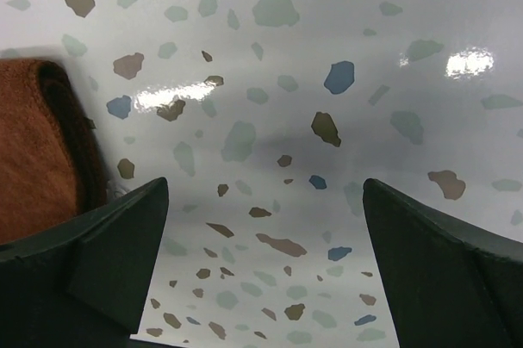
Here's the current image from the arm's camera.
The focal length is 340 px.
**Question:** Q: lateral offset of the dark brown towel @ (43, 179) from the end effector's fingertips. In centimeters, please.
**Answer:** left: 14.3

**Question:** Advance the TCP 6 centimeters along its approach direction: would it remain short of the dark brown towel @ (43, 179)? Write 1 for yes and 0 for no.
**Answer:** 0

